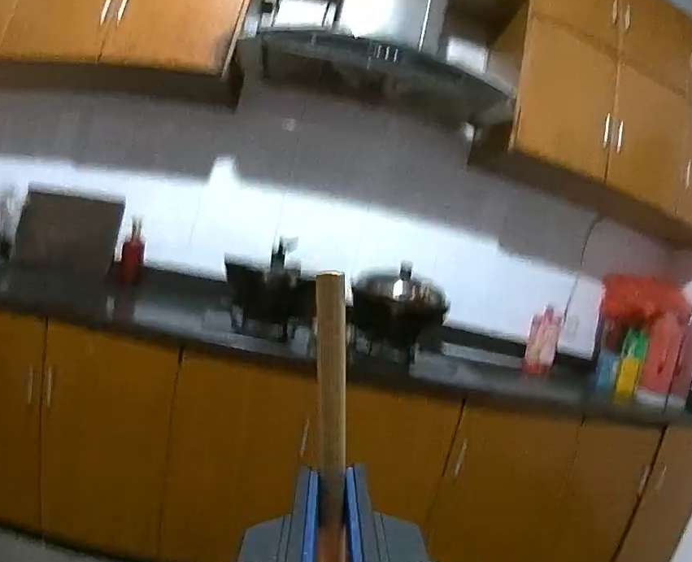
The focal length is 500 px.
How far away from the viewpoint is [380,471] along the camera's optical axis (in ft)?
4.23

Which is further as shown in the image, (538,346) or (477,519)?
(538,346)

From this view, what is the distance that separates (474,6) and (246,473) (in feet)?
6.02

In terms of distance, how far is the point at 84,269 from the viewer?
1.63m

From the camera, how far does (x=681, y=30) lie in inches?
63.14

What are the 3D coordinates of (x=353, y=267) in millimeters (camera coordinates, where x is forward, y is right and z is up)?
(1831, 27, 48)

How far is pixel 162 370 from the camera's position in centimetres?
119.6

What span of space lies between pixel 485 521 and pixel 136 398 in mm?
1069

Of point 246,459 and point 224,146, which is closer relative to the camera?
point 246,459

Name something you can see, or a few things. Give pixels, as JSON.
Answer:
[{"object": "wooden chopstick", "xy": [332, 380]}]

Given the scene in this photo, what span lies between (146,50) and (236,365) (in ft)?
3.26

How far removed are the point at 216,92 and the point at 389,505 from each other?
4.599ft

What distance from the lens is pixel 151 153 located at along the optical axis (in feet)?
5.64

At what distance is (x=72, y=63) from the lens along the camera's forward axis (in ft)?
4.41

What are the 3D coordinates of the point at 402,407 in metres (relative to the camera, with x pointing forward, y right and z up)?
(1.290, 0.150, -0.332)

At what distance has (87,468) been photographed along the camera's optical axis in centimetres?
117.9

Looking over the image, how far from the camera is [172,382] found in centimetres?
120.1
